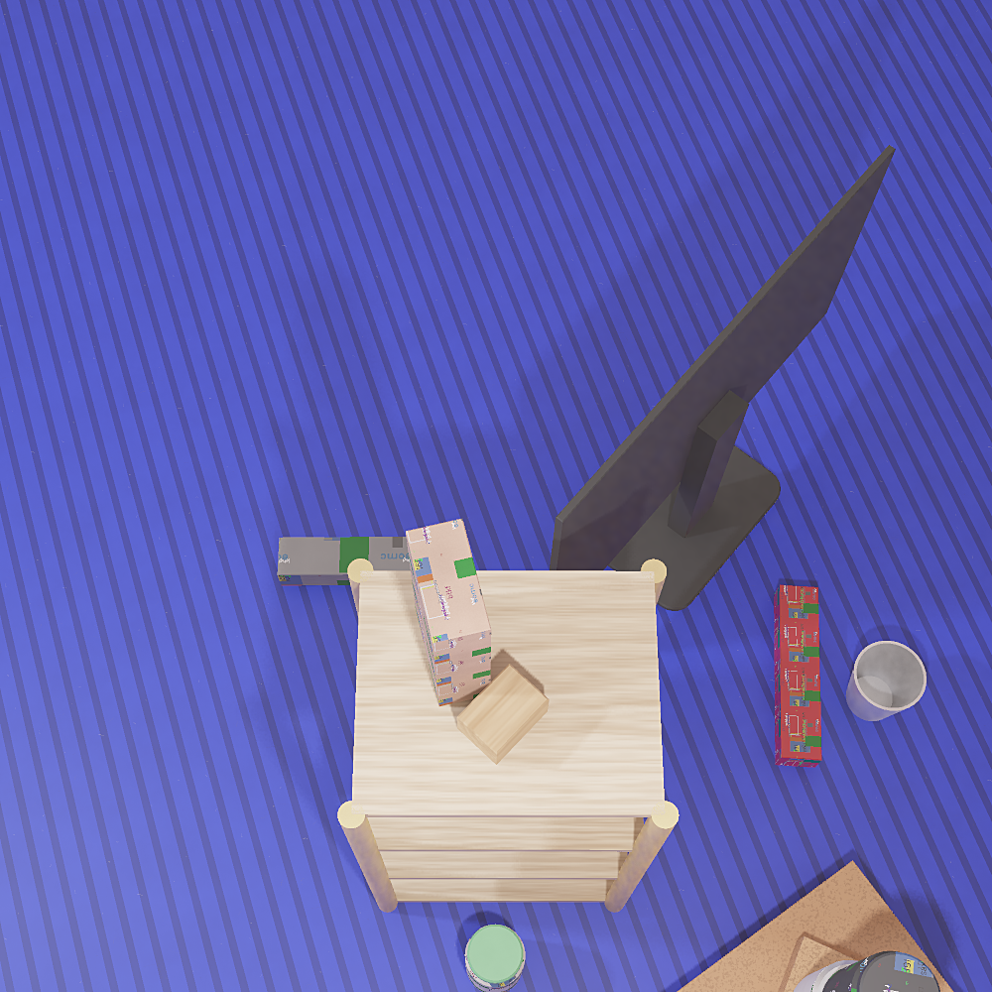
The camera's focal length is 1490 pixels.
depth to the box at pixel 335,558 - 1.7m.
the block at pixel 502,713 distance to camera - 1.1m.
